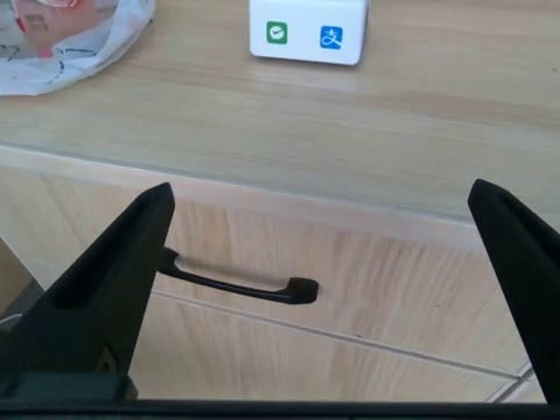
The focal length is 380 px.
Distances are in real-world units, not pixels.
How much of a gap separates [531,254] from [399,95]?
263 mm

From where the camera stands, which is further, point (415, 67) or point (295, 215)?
point (415, 67)

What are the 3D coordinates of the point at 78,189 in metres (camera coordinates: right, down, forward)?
(-0.136, -0.014, 0.264)

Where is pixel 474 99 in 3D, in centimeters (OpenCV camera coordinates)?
(16.8, -9.5, 32.0)

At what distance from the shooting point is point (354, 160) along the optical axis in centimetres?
26.4

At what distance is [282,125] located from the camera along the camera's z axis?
0.292 m

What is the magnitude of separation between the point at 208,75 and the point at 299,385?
1.163ft

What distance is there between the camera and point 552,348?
0.080 m

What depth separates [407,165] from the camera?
26.2 cm

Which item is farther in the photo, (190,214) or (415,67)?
(415,67)

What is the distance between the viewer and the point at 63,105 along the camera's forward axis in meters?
0.305

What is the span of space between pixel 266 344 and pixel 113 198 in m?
0.206

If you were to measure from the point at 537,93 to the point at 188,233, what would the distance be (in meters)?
0.323

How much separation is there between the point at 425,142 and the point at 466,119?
0.052 metres

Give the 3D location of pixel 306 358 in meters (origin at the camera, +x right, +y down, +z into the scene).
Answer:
(0.027, 0.153, 0.389)

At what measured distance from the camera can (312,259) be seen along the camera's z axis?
264 mm

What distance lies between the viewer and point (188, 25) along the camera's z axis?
411 millimetres

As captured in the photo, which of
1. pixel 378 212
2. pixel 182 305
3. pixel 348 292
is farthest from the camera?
pixel 182 305

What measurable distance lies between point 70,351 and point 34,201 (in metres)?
0.267

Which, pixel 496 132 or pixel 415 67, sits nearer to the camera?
pixel 496 132

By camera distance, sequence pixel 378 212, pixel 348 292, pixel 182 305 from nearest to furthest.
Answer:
1. pixel 378 212
2. pixel 348 292
3. pixel 182 305

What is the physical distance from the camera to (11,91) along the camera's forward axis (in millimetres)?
287

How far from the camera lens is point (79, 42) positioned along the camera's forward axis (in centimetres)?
34.6
